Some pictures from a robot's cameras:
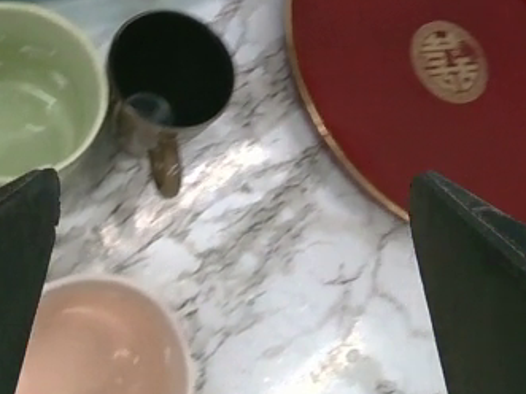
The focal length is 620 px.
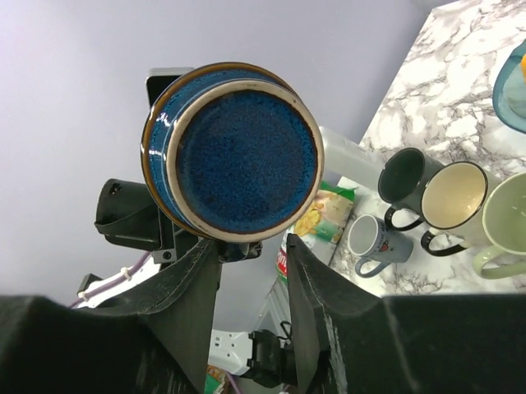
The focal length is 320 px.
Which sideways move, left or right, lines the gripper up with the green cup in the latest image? right
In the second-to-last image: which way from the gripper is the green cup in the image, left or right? left
